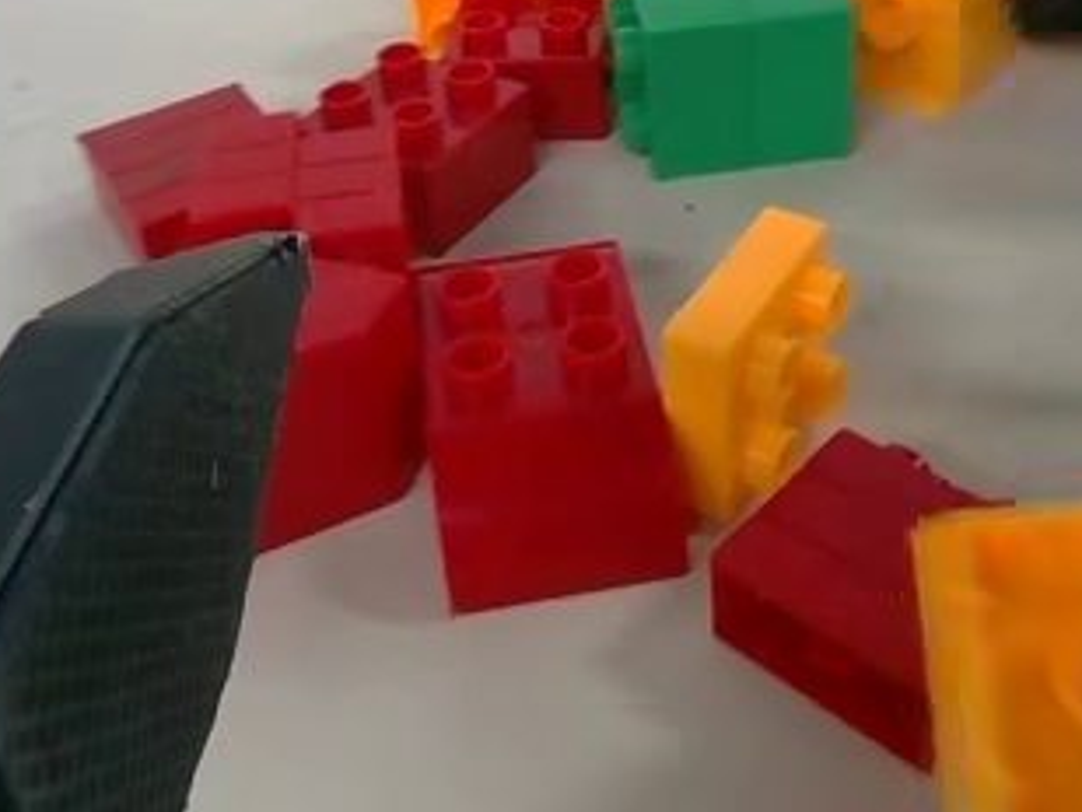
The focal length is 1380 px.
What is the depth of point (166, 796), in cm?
7.5
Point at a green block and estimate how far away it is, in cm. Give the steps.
Location: (737, 40)
Opposite edges: (618, 71), (852, 47)
Size in the image = sqrt((852 - 618)^2 + (71 - 47)^2) = 235 px
True size ≈ 3.9 cm
Depth = focal length * true size / size in the image = 1380 * 3.9 / 235 = 22.9 cm
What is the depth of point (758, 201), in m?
0.234
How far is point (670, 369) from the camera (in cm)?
16.7
